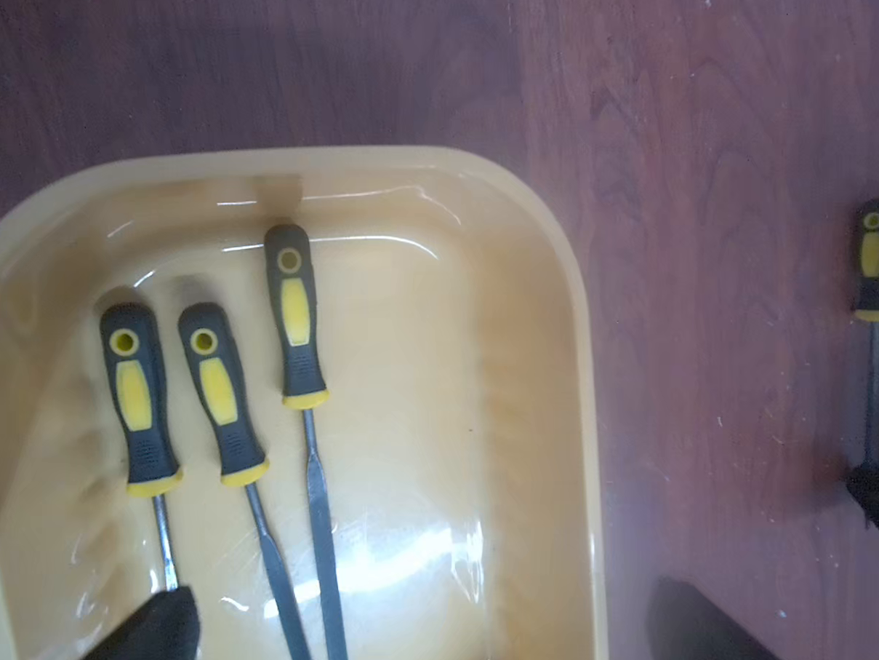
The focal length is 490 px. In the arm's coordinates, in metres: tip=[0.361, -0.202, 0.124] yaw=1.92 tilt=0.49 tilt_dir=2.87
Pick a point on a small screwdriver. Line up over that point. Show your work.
Small screwdriver: pixel (129, 340)
Going straight down, the gripper lands at: (346, 438)
Offset right in the picture ~ -0.073 m
Offset up in the picture ~ 0.042 m
Picture right, in the arm's axes = (cos(yaw), sin(yaw)) = (cos(1.92), sin(1.92)) = (-0.342, 0.940)
Picture up, in the arm's axes = (-sin(yaw), cos(yaw)) = (-0.940, -0.342)
Move = offset right * picture right + offset up * picture up = -0.073 * (-0.342, 0.940) + 0.042 * (-0.940, -0.342) = (-0.015, -0.083) m
Goal = tip + move = (0.361, -0.202) + (-0.015, -0.083) = (0.346, -0.285) m
Distance to move = sqrt((-0.015)**2 + (-0.083)**2) = 0.084 m
Already lined up (within 0.02 m)? 0.084 >= 0.02, so no
